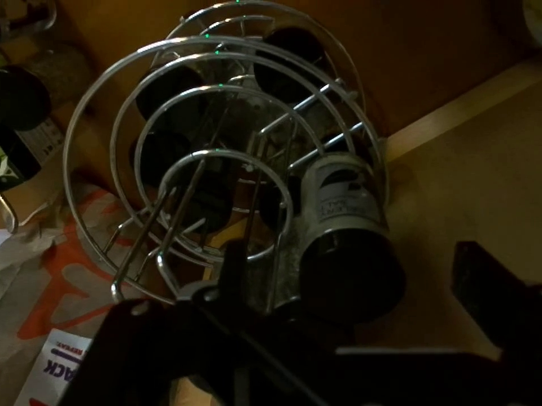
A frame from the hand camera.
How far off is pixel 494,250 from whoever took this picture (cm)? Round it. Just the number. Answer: 23
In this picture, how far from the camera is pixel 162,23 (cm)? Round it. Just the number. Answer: 34
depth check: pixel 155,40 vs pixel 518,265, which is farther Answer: pixel 155,40
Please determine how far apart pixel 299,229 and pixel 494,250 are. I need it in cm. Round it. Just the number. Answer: 11
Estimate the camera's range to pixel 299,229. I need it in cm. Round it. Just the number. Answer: 23
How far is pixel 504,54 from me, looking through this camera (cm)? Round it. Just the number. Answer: 35
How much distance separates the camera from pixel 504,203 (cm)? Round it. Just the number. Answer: 25
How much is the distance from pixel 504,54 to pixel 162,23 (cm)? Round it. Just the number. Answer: 29
